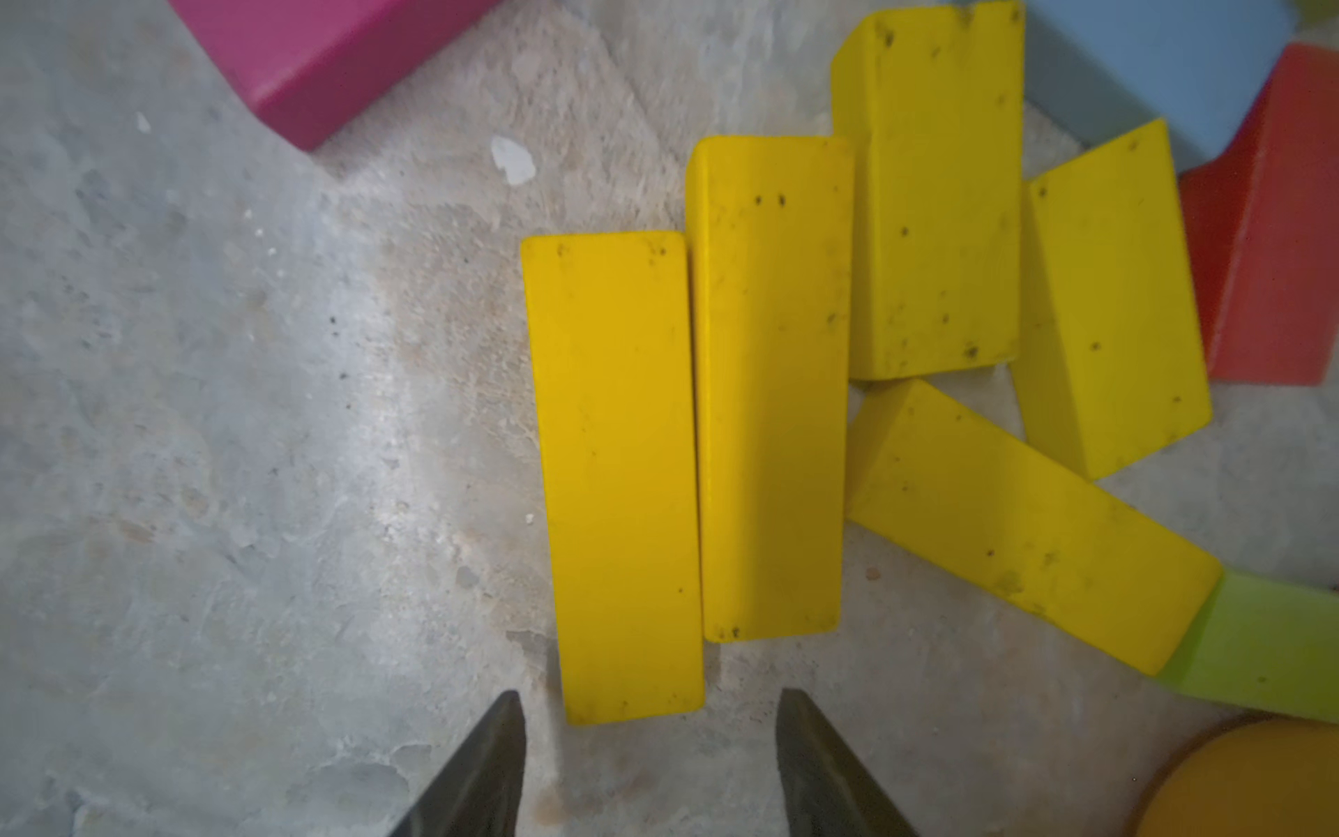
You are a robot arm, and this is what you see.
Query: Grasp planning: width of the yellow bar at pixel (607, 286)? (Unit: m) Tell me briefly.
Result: Something like 0.03 m.
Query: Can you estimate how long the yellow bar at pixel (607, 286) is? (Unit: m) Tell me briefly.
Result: That's around 0.09 m.
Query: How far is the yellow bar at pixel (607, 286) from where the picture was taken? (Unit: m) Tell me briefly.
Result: It's about 0.08 m away.
